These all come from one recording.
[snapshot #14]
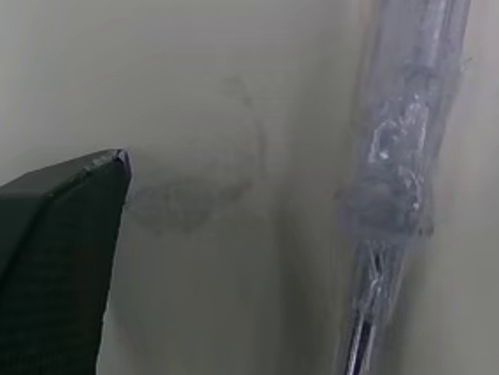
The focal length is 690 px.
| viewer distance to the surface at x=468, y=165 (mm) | 106 |
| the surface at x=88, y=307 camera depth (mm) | 86 |
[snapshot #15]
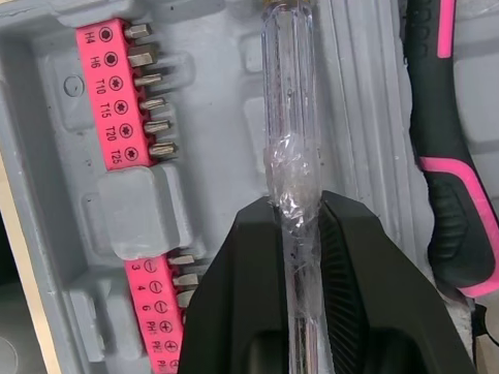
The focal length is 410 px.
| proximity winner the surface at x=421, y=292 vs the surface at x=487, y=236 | surface at x=421, y=292 |
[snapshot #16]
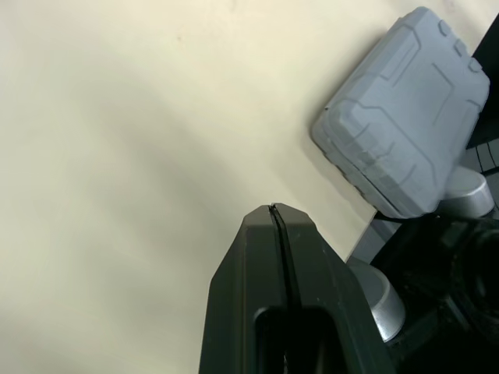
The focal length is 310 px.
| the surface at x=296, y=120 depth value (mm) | 253 |
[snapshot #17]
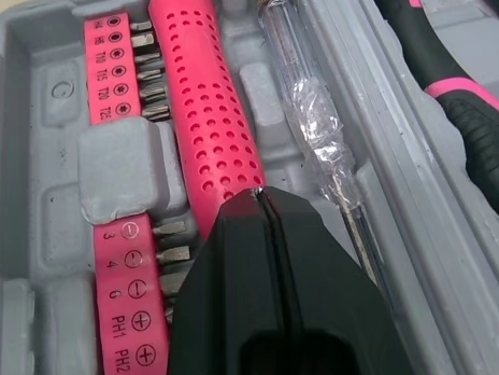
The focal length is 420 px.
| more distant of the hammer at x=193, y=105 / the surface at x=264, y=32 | surface at x=264, y=32 |
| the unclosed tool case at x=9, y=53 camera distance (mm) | 142 |
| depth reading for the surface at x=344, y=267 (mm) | 69 |
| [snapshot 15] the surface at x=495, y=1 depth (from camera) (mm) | 115 |
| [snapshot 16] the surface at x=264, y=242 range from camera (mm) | 69 |
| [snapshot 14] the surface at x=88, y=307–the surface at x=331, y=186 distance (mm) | 41 |
